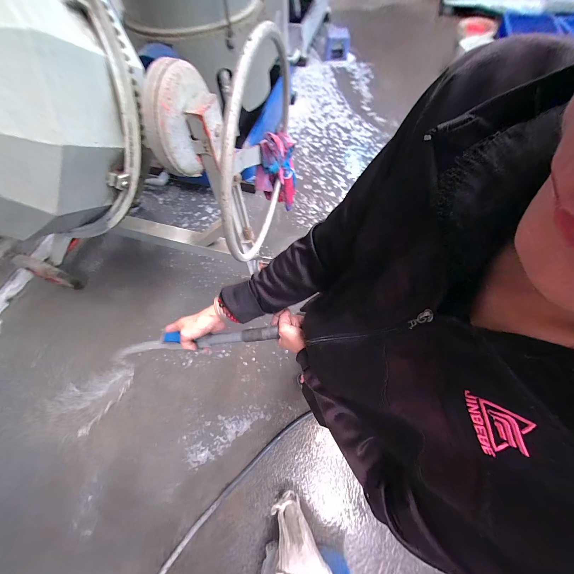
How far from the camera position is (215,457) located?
116.8 cm

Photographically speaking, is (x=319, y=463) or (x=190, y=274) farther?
(x=190, y=274)

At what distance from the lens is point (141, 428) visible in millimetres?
1247

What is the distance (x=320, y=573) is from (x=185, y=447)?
73.8cm

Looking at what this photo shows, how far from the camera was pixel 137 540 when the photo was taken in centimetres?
104.6

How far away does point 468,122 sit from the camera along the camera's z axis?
145 mm

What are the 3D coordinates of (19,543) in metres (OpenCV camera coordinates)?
(-1.139, 1.095, 1.050)

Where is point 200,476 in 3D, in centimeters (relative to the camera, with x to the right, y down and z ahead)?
(-40.4, 88.3, 114.5)

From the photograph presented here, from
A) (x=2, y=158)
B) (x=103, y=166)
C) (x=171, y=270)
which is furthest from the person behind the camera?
(x=171, y=270)

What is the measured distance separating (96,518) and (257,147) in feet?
5.574

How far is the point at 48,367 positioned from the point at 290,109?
9.173ft

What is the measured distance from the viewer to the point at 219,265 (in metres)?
1.615

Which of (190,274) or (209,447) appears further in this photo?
(190,274)

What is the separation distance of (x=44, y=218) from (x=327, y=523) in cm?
151.5

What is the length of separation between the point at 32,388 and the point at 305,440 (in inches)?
58.28

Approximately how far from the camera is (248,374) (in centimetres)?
131.5

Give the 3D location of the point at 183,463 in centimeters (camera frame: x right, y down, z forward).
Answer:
(-49.7, 84.5, 117.8)

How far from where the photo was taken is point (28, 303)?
1.644 metres

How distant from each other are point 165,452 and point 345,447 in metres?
1.244

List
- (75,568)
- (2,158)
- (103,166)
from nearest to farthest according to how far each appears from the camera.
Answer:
1. (2,158)
2. (103,166)
3. (75,568)

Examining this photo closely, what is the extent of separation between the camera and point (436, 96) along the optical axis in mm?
190

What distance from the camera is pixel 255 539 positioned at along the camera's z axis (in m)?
1.033

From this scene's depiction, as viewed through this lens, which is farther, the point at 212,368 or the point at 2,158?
the point at 212,368
